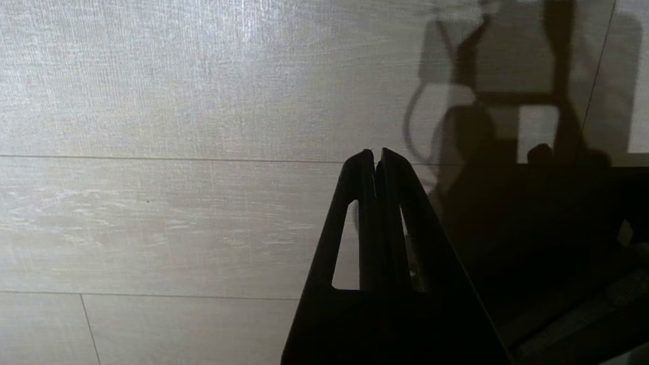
hey which is further back, point (0,285) or point (228,194) Point (0,285) is deeper.
What's farther from the viewpoint: point (151,277) or point (192,117)? Point (151,277), I'd say.
How far away does point (39,217) sit from the point where this was shot? Looks like 21.2 inches.
What's the range from the camera to point (193,219)? Roughly 20.7 inches from the viewpoint.
Give me the range from the camera to point (557,105). About 17.7 inches from the camera.
How far is point (192,117) away from point (228,194)? Roughly 3.8 inches.
How far do you reckon point (0,285) is from point (193,219)? Straight line: 11.8 inches.
